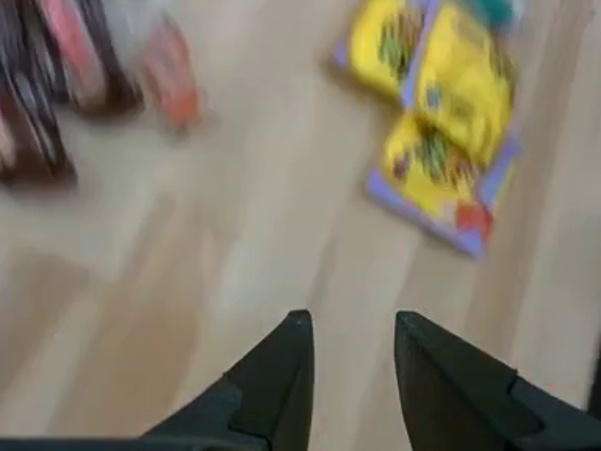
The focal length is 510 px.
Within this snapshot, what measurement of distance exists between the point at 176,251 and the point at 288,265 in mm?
55

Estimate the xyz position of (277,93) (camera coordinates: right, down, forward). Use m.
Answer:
(-0.012, -0.068, 0.264)

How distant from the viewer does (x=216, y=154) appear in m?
0.250

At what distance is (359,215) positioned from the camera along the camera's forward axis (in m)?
0.268

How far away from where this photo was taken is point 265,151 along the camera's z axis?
25.7 cm

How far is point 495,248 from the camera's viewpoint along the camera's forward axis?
0.291m

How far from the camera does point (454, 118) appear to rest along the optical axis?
27.1cm

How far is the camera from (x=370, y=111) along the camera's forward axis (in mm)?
279

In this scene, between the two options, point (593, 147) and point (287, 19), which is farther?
point (593, 147)

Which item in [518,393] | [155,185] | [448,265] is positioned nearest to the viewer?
[518,393]

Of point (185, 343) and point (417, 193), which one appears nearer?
point (185, 343)

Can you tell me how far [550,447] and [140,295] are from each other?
0.667 ft

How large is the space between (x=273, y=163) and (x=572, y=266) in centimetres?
19.6

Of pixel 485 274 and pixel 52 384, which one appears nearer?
pixel 52 384

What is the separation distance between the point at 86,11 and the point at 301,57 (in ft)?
0.344

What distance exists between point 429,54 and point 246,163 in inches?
4.56

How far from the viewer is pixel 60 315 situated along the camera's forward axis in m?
0.219

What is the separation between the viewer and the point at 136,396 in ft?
0.734

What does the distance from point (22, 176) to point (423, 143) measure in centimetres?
19.1

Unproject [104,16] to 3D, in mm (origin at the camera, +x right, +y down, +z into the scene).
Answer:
(-89, -94, 233)

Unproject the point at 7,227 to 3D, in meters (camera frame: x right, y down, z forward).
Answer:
(-0.125, 0.001, 0.218)

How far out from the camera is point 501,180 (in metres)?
0.294

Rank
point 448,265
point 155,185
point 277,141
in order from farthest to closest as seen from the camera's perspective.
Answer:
1. point 448,265
2. point 277,141
3. point 155,185
